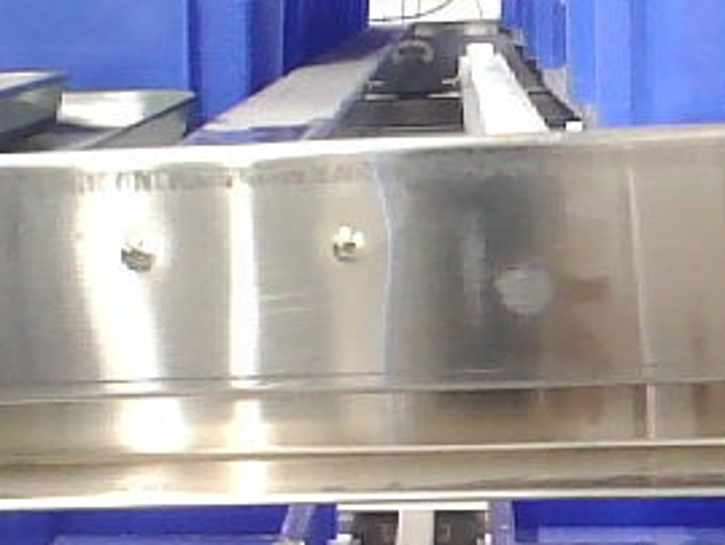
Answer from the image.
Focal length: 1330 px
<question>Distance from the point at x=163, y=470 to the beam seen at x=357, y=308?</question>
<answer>About 7.0 cm, straight-line.</answer>
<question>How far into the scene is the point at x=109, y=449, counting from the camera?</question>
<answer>The camera is 35.6 cm from the point at x=109, y=449.</answer>
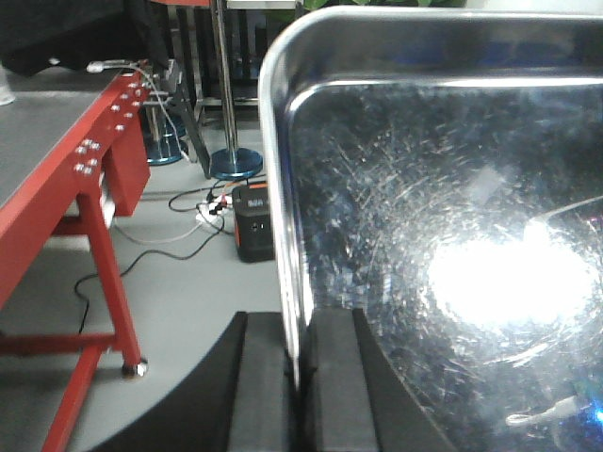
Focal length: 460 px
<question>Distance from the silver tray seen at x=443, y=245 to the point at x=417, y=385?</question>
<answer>About 5.2 cm, straight-line.</answer>
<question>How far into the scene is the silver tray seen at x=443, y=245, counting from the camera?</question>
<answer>The camera is 17.8 cm from the silver tray seen at x=443, y=245.</answer>
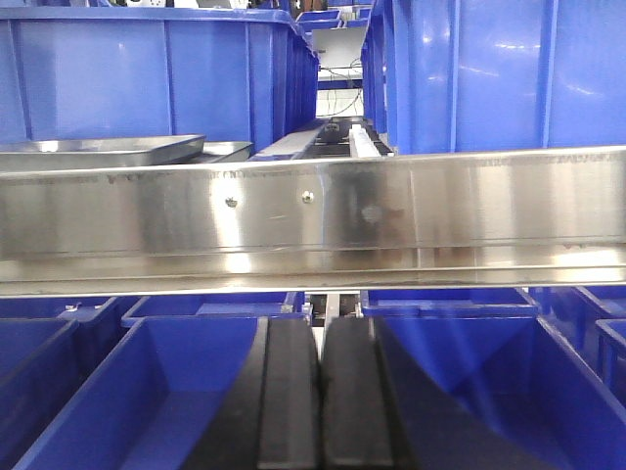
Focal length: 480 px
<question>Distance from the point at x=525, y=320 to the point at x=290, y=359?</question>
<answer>About 82.7 cm, straight-line.</answer>
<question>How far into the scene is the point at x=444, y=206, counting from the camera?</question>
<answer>The camera is 32.9 cm from the point at x=444, y=206.</answer>
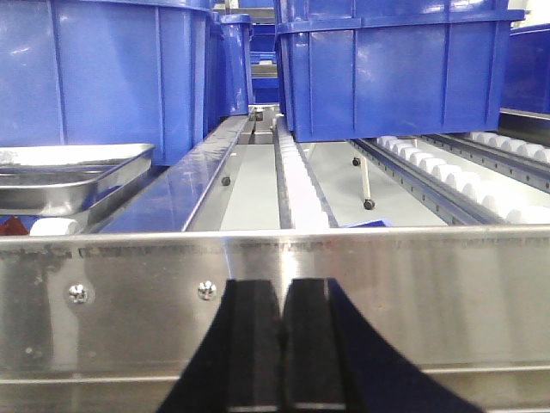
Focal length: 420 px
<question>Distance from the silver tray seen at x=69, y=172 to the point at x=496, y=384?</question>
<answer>About 36.5 cm, straight-line.</answer>
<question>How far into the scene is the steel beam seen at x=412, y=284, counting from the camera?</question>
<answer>The camera is 19.7 cm from the steel beam seen at x=412, y=284.</answer>
